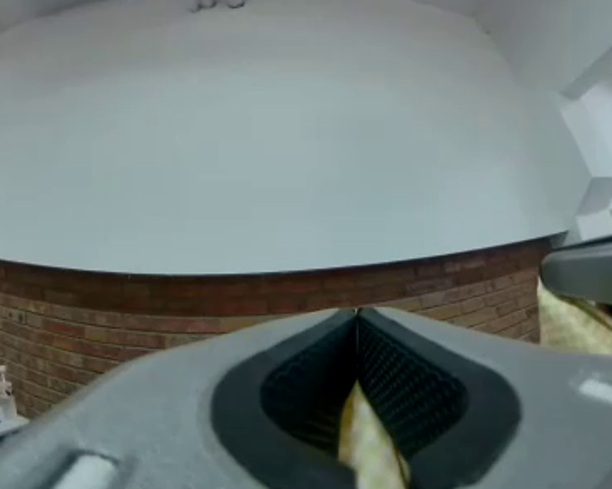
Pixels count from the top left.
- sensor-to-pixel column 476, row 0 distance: 99.6cm
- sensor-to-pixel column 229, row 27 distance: 96.7cm
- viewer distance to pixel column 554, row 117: 76.8cm
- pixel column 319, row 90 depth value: 91.6cm
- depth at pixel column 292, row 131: 87.9cm
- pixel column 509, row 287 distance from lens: 92.9cm
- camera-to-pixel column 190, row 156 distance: 85.0cm
